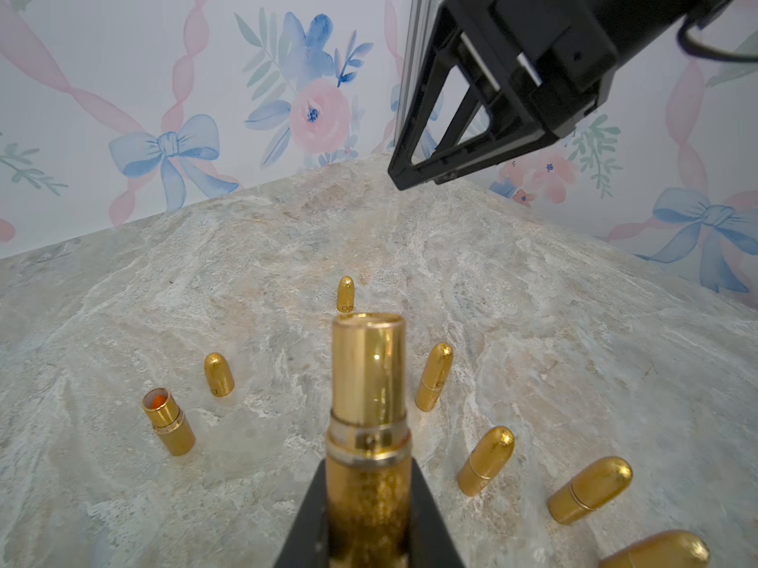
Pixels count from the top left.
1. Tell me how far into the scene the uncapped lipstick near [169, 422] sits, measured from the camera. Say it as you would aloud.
twenty-one centimetres
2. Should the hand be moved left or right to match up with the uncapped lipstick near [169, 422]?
left
